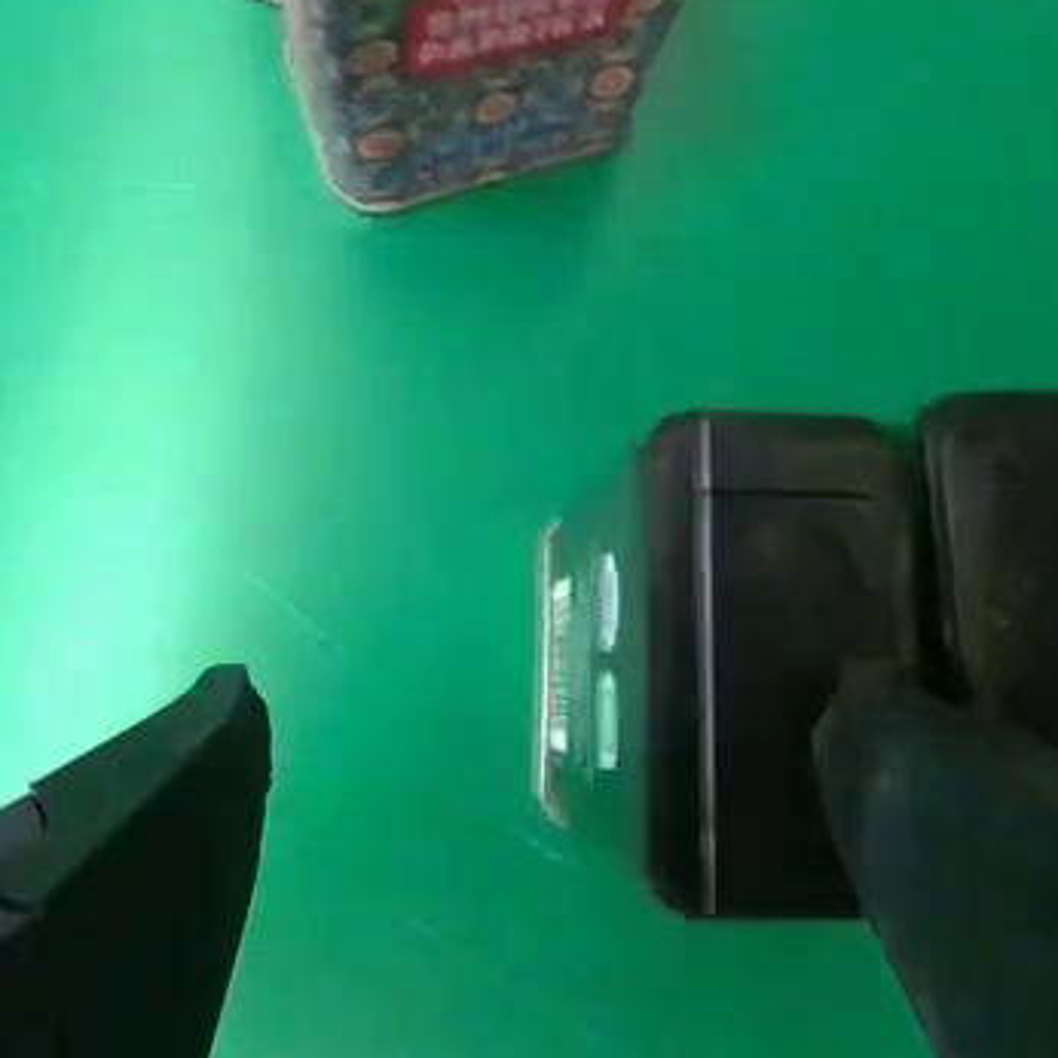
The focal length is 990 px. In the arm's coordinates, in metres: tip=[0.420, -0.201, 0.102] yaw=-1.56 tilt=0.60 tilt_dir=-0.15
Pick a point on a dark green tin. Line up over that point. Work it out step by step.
Dark green tin: at (778, 597)
Where the gripper would land: (456, 749)
Gap right in the picture ≈ 0.027 m
Gap up in the picture ≈ 0.013 m
Picture right, in the arm's axes = (cos(yaw), sin(yaw)) = (cos(-1.56), sin(-1.56)) = (0.011, -1.000)
Picture up, in the arm's axes = (-sin(yaw), cos(yaw)) = (1.000, 0.011)
Move = gap right × picture right + gap up × picture up = 0.027 × (0.011, -1.000) + 0.013 × (1.000, 0.011) = (0.013, -0.027) m
New position = tip + move = (0.420, -0.201) + (0.013, -0.027) = (0.433, -0.228) m
Distance to move = √(0.013² + (-0.027)²) = 0.030 m
Lined up before moving (within 0.02 m)? 0.030 ≥ 0.02, so no
